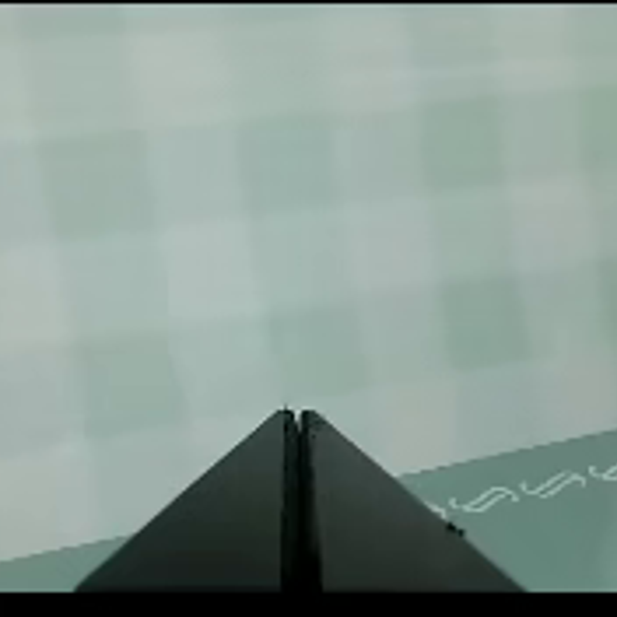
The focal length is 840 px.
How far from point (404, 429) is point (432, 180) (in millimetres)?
108

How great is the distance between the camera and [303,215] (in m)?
0.35

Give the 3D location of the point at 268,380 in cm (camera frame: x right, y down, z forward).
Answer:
(-1.6, 2.9, 34.5)

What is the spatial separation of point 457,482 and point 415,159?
141 millimetres

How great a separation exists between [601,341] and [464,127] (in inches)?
4.56

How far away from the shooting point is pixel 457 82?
1.195 feet

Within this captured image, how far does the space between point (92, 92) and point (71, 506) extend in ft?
0.53

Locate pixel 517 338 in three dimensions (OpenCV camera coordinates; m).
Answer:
(0.092, 0.013, 0.373)

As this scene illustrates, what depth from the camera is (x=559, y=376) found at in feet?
1.24

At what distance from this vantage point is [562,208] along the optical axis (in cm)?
37.8

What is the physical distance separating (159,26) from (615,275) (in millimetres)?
227

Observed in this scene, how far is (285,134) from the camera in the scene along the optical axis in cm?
34.5

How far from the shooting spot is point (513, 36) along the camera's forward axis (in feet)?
1.22

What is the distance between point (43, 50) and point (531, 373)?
24.3 cm

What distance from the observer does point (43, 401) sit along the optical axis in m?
0.32

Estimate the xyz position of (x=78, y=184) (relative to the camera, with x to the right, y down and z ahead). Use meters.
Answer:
(-0.088, -0.048, 0.325)

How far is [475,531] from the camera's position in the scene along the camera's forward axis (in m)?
0.37

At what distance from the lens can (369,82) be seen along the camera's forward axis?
354 mm
